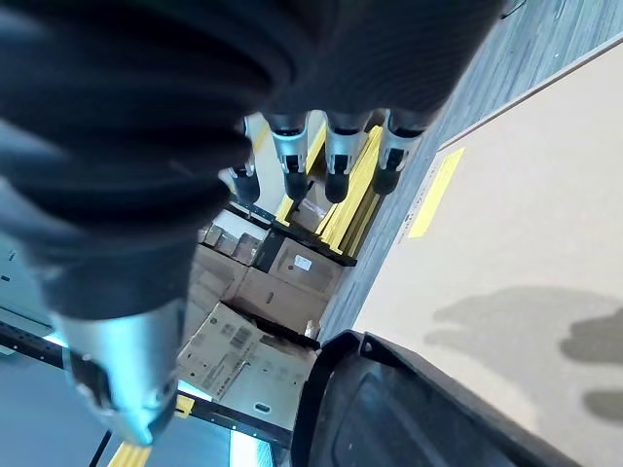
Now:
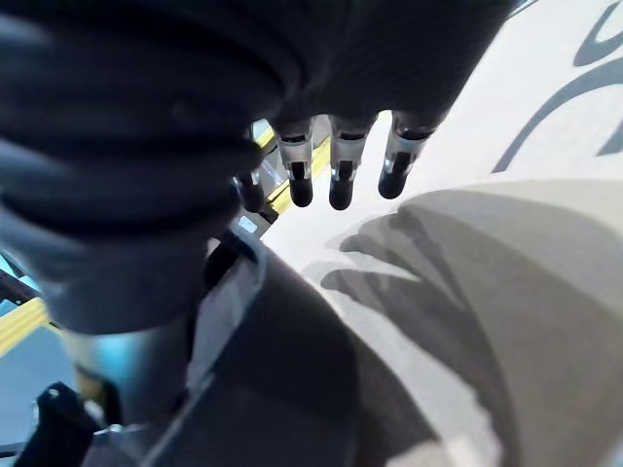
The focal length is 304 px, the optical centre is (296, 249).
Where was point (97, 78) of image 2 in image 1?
on the gripper
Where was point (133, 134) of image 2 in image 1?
on the gripper
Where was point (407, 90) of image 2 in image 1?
on the gripper
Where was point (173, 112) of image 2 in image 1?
on the gripper
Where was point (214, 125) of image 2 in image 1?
on the gripper
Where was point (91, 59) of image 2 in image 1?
on the gripper
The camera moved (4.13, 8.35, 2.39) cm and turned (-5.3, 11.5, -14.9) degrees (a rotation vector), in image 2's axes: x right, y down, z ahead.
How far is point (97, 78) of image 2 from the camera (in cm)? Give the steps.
Match in image 1: it moves with the camera, so can't triangulate
Depth by eye ~ 4.5 cm
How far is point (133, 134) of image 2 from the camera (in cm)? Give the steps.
Match in image 1: it moves with the camera, so can't triangulate
Depth by eye ~ 5.0 cm
